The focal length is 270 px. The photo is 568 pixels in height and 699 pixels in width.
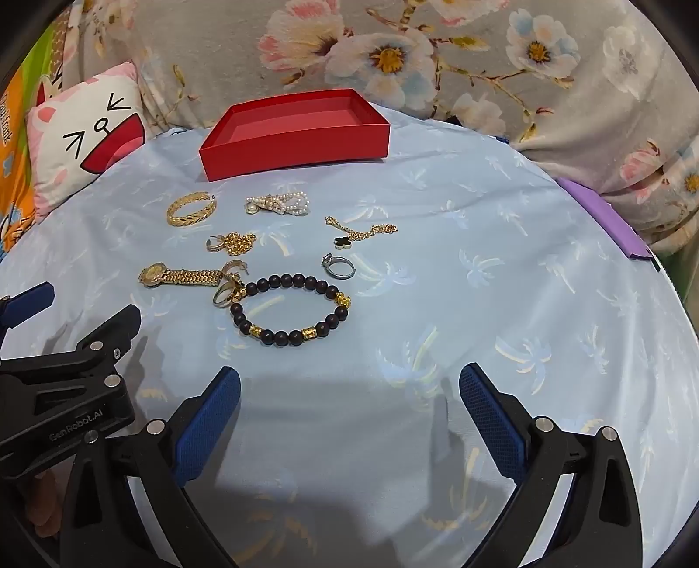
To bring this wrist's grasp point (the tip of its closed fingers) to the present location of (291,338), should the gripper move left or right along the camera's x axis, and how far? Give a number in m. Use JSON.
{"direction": "left", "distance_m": 0.034}

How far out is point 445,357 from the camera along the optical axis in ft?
0.478

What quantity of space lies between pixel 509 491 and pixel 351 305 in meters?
0.145

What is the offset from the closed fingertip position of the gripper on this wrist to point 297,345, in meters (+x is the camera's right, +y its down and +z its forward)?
(-0.031, -0.008, 0.018)

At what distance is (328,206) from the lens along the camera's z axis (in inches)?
9.92

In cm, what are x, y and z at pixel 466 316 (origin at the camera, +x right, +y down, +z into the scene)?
(7.6, 1.5, 16.7)

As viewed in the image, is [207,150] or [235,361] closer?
[235,361]

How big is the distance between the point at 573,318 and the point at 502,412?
0.169m

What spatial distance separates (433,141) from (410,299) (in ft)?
1.107

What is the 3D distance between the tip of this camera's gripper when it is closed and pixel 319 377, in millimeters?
20

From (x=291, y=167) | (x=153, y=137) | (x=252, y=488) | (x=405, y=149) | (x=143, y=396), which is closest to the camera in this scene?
(x=252, y=488)

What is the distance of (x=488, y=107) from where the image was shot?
0.412 m

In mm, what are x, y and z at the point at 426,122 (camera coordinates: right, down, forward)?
(145, -332, 434)

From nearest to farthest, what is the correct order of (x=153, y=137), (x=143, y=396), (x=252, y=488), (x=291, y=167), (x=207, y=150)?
(x=252, y=488), (x=143, y=396), (x=207, y=150), (x=291, y=167), (x=153, y=137)

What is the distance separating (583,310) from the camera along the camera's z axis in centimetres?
17.8

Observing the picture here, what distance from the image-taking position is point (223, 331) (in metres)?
0.150

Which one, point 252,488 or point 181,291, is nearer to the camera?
point 252,488

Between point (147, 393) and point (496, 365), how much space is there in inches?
8.11

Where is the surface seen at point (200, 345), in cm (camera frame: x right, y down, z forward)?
(-9.0, 3.1, 14.1)

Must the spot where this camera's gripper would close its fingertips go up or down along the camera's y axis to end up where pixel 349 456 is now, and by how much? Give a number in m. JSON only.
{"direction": "down", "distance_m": 0.037}

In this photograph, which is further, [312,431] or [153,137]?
[153,137]

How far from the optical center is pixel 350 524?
8.4cm

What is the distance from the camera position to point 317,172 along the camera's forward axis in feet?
1.002

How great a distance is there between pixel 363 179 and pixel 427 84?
13.38 inches

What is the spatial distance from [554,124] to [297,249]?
59.3 cm

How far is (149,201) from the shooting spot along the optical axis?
0.265 meters

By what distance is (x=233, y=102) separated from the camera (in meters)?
0.467
